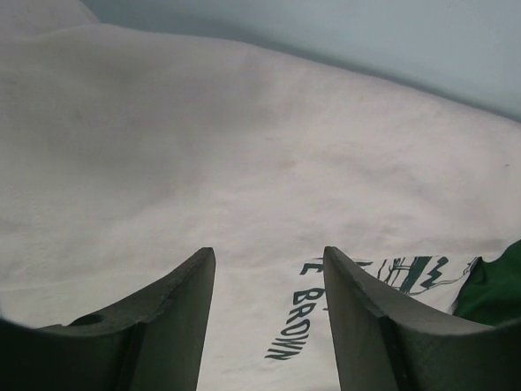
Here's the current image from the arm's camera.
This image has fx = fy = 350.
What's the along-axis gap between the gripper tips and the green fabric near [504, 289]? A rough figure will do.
4 inches
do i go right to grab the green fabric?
Yes
